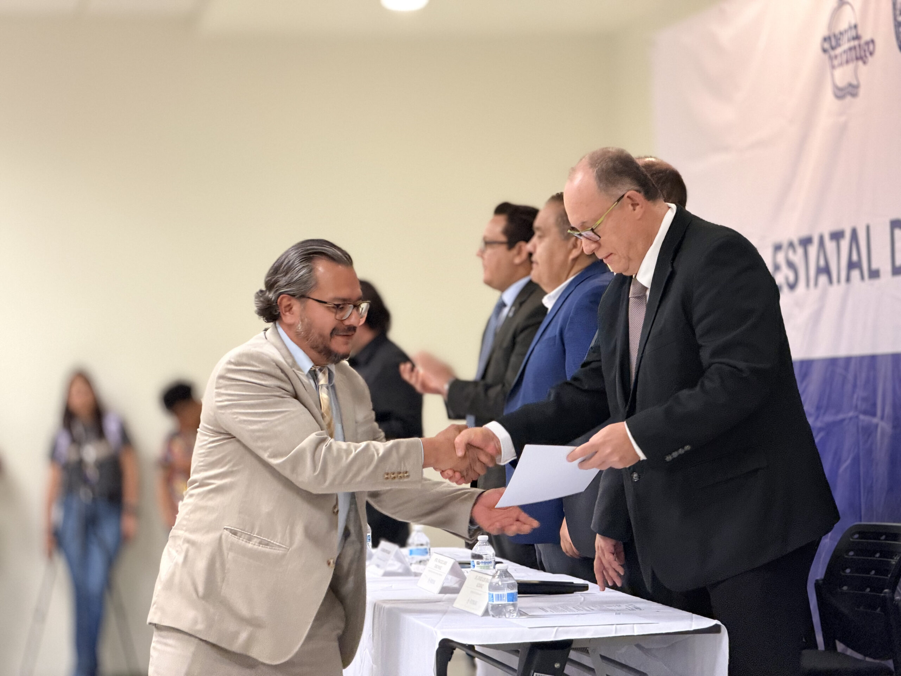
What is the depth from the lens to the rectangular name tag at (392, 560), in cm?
725.0
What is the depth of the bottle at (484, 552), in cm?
685.0
